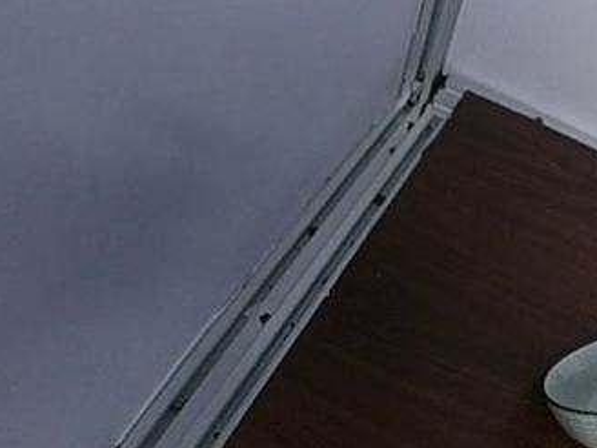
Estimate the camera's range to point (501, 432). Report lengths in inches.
13.6 inches
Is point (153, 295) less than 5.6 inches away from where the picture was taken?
No
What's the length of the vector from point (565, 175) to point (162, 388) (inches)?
14.4 inches
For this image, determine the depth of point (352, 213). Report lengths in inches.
17.8 inches
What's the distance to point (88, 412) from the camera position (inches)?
11.8 inches
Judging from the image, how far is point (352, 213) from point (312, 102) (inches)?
3.7 inches
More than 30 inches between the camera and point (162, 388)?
No
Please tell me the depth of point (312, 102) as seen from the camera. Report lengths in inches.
15.7 inches
